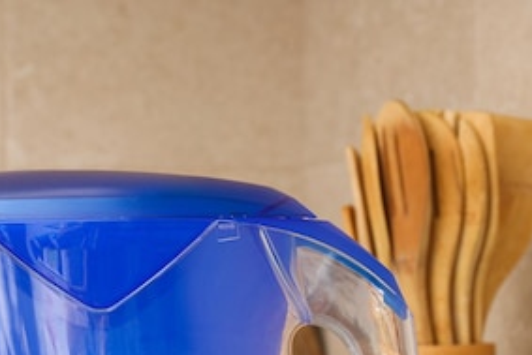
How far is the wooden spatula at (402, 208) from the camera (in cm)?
149.4
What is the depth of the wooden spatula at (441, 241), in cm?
149.0
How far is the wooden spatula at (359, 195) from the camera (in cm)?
151.9
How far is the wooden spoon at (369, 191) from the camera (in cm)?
150.7
